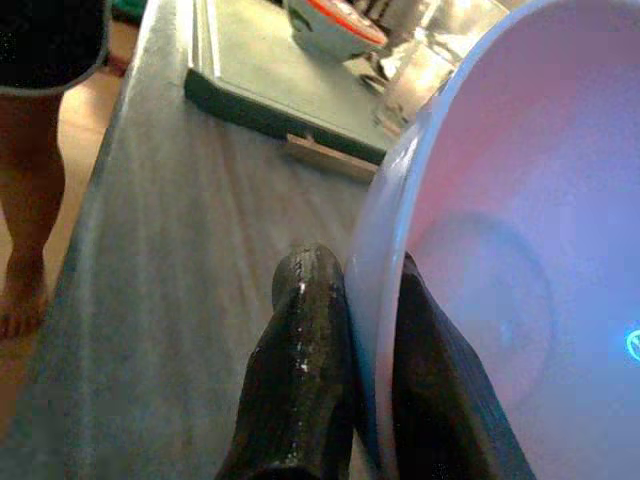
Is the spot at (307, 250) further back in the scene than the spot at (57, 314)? Nope.
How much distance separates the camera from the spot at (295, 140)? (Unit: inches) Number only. 12.8
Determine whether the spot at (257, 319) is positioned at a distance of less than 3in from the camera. Nope.
